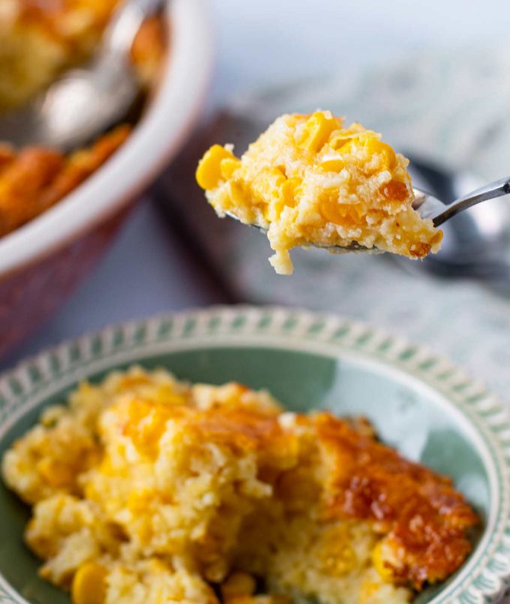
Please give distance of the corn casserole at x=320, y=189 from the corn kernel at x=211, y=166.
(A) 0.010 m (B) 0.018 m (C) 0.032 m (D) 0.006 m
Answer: C
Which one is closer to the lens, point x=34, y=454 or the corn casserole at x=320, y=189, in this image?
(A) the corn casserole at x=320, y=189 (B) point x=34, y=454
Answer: A
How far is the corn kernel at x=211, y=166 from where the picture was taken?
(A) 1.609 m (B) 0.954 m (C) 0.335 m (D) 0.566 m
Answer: C
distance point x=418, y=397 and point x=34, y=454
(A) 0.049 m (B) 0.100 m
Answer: B
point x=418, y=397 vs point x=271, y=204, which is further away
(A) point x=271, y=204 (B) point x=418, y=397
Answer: B
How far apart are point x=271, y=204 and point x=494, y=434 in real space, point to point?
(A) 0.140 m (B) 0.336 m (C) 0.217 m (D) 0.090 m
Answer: D
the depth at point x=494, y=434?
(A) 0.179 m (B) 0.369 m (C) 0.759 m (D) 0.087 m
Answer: B
